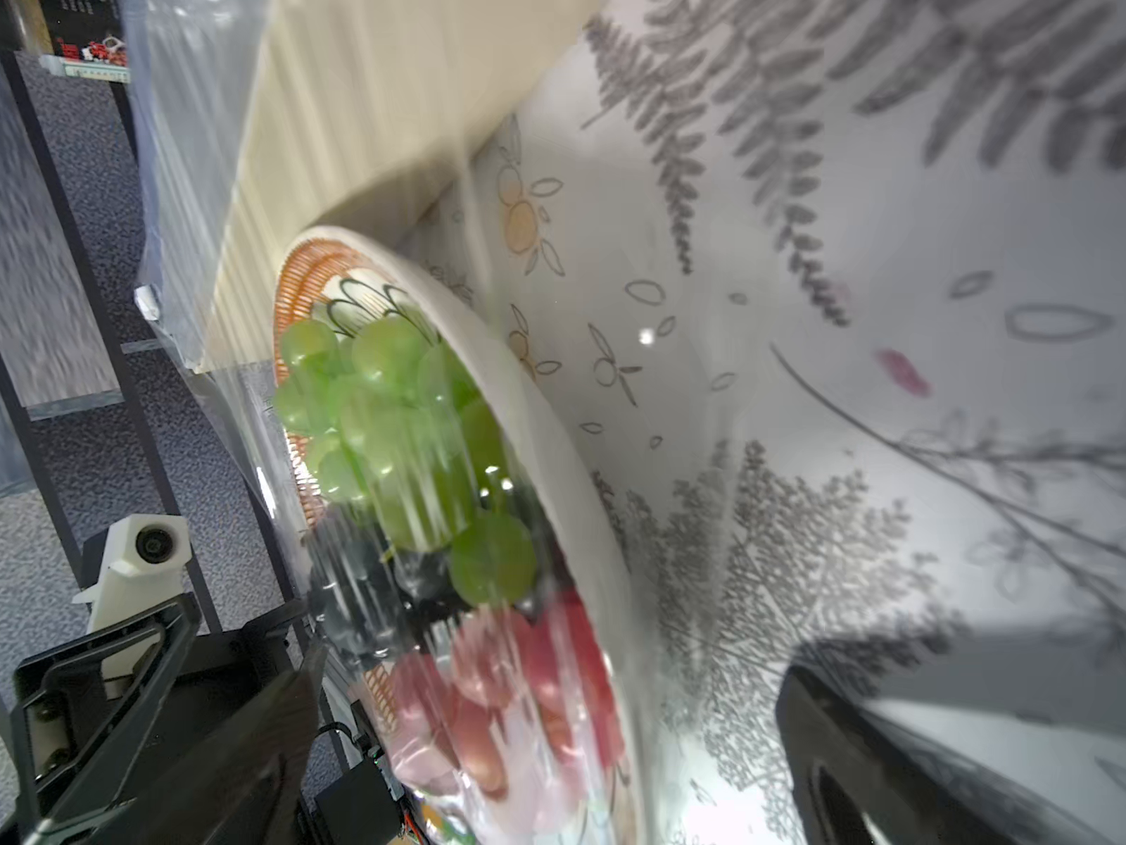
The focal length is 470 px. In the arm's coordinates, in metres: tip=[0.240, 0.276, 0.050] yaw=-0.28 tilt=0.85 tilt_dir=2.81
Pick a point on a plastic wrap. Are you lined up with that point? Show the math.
Plastic wrap: pixel (317, 113)
Going straight down, the gripper lands at: (660, 596)
Error right in the image ≈ -0.065 m
Error up in the image ≈ 0.100 m
Image right, in the arm's axes = (cos(yaw), sin(yaw)) = (cos(-0.28), sin(-0.28)) = (0.961, -0.276)
Image up, in the arm's axes = (-sin(yaw), cos(yaw)) = (0.276, 0.961)
Move = error right × image right + error up × image up = -0.065 × (0.961, -0.276) + 0.100 × (0.276, 0.961) = (-0.035, 0.114) m
New position = tip + move = (0.240, 0.276) + (-0.035, 0.114) = (0.205, 0.390) m
Length of the move = √((-0.035)² + 0.114²) = 0.119 m
Lined up (within 0.02 m)? 0.119 ≥ 0.02, so no
